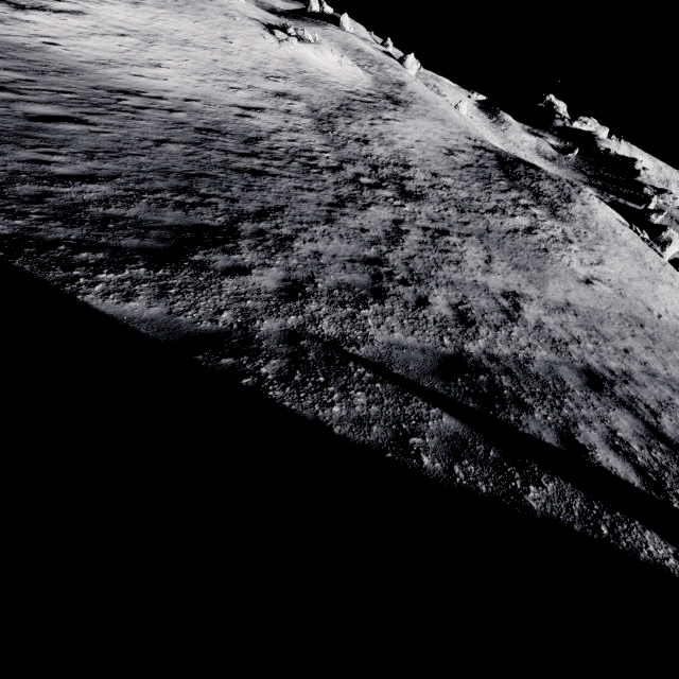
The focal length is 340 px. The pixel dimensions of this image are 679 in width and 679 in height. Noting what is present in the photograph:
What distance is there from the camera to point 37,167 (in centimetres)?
739

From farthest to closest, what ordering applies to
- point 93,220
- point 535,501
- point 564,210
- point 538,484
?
point 564,210 > point 93,220 > point 538,484 > point 535,501

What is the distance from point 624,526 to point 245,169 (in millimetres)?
13462

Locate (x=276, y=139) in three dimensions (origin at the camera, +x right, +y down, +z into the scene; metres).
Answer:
(-3.13, -9.91, 16.83)

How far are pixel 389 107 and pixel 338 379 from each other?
37.4 m

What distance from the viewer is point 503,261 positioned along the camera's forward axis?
13695 mm

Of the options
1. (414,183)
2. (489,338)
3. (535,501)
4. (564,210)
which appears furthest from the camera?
(564,210)

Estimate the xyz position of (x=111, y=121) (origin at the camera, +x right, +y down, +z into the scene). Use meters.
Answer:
(-8.03, -7.69, 11.98)

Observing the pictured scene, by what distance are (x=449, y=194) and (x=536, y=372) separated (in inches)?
632

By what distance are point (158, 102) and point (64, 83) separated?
339 cm

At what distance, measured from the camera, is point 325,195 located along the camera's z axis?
12680 mm

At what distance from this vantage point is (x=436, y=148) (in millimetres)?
27359

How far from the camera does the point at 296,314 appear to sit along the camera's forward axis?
5551mm

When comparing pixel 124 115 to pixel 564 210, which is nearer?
pixel 124 115

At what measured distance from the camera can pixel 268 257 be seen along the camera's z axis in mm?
7051

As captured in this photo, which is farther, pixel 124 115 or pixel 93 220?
pixel 124 115

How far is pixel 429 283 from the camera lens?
8.99 meters

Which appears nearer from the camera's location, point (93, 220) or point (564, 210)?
point (93, 220)

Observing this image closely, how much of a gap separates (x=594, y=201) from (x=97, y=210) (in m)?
35.6

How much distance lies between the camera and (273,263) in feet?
22.5

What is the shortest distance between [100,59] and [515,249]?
22.8 m

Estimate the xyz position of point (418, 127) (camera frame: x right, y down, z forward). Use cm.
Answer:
(706, -1892, 3034)

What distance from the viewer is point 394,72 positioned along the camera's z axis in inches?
2024
